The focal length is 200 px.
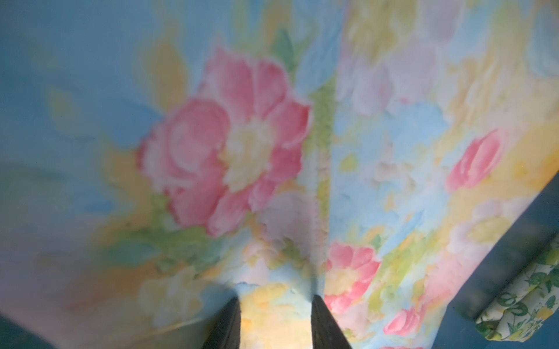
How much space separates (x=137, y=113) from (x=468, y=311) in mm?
423

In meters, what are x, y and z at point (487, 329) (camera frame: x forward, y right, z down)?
(0.285, 0.310, 0.193)

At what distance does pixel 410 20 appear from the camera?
0.06m

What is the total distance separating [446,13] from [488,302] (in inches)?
16.10

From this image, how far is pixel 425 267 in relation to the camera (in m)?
0.13

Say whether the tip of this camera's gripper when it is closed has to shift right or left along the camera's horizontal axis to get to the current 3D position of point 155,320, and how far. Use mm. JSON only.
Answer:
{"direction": "left", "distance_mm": 46}

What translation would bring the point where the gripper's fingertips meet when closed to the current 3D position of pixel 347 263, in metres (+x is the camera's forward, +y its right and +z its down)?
(0.007, 0.037, -0.014)

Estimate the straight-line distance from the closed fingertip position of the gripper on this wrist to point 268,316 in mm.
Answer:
11

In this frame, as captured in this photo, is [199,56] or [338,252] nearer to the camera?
[199,56]

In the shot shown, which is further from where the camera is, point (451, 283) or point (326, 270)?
point (451, 283)

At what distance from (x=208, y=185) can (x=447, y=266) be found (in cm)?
17.3

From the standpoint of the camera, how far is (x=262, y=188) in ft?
0.24

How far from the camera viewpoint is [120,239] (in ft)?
0.21

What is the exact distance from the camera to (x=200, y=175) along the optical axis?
63 millimetres

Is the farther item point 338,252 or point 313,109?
point 338,252

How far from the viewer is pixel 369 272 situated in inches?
4.24

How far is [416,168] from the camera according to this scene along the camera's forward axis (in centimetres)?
8.7

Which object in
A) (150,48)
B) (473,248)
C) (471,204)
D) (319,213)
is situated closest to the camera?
(150,48)

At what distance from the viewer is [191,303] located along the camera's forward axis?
7.9cm

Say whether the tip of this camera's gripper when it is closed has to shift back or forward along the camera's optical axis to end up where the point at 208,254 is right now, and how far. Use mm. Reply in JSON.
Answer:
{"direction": "back", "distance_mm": 19}

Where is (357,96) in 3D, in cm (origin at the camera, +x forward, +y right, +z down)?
(6.6, 2.7, -2.9)

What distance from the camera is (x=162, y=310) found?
7.5 cm

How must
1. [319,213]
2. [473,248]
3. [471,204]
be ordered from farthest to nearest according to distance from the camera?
[473,248], [471,204], [319,213]

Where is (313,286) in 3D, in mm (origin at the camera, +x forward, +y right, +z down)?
(101, 19, 47)

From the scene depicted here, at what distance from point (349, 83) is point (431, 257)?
124mm

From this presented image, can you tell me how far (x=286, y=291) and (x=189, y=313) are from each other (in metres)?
0.04

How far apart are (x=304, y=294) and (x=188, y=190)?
76mm
